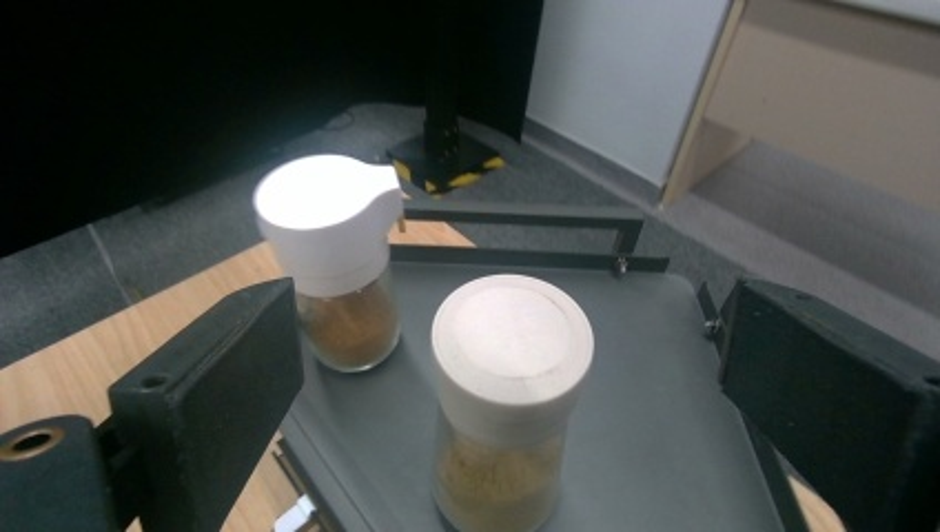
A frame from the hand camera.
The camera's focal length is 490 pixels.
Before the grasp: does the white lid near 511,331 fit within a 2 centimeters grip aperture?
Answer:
no
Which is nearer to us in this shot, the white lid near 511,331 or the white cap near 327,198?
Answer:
the white lid
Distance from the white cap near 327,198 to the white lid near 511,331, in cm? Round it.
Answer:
12 centimeters
